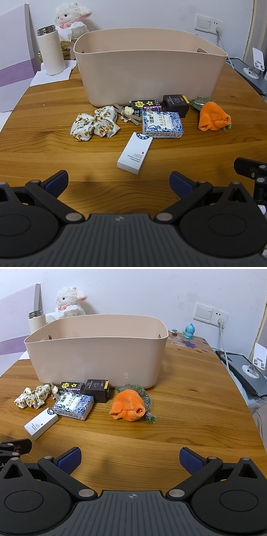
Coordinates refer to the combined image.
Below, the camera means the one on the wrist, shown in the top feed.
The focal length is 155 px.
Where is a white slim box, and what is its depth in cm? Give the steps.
Position in the image: (135, 152)
Endpoints: (124, 148), (145, 157)
Span in the image = √((145 − 124)² + (157 − 148)²) = 23 px
Actual span ≈ 3.1 cm
Depth = focal length × actual span ÷ span in the image = 155 × 3.1 ÷ 23 = 20.9 cm
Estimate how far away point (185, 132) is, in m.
0.252
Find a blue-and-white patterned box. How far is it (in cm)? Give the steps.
Position in the image: (162, 124)
Endpoints: (141, 121), (183, 128)
Span in the image = √((183 − 141)² + (128 − 121)²) = 43 px
Actual span ≈ 6.8 cm
Depth = focal length × actual span ÷ span in the image = 155 × 6.8 ÷ 43 = 24.5 cm
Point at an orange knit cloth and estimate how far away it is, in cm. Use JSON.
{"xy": [212, 119], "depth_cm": 24.1}
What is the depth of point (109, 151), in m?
0.234
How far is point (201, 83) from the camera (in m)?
0.257
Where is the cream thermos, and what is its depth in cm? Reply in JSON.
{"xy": [51, 52], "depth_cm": 36.9}
